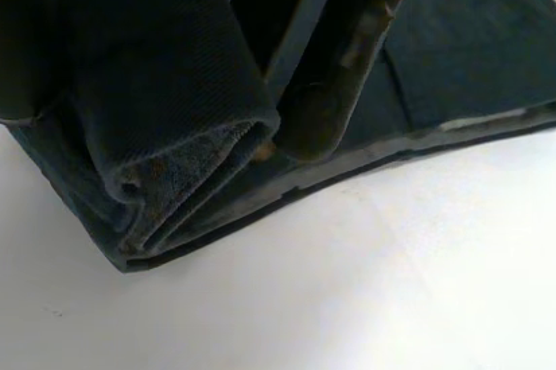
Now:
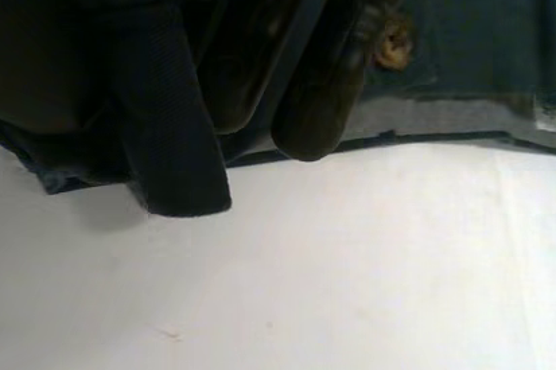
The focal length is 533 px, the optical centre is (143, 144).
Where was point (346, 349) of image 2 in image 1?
out of view
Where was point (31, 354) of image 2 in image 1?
out of view
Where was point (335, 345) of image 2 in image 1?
out of view
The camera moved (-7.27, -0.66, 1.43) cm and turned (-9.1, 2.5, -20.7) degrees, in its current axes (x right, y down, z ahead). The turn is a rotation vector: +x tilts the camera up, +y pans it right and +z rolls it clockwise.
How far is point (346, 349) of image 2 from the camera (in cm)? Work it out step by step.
In image 1: out of view, so can't triangulate
Depth by eye: about 16.9 cm
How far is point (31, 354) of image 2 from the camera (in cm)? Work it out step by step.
In image 1: out of view, so can't triangulate
Depth by eye: about 12.2 cm
